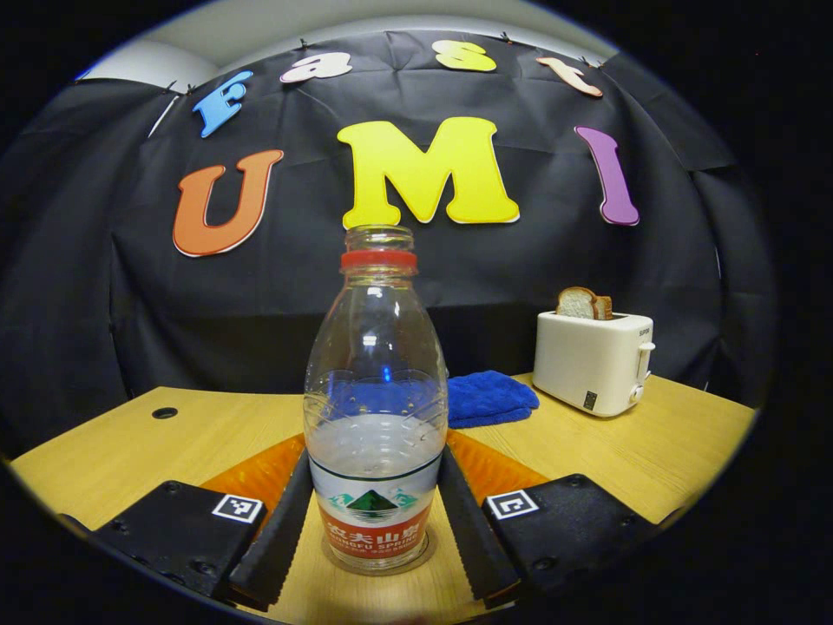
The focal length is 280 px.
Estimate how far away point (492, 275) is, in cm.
47.3
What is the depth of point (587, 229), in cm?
43.8
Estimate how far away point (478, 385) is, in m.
0.43
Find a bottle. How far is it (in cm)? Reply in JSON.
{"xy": [377, 408], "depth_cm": 9.0}
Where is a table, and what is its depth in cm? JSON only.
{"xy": [189, 434], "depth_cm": 31.8}
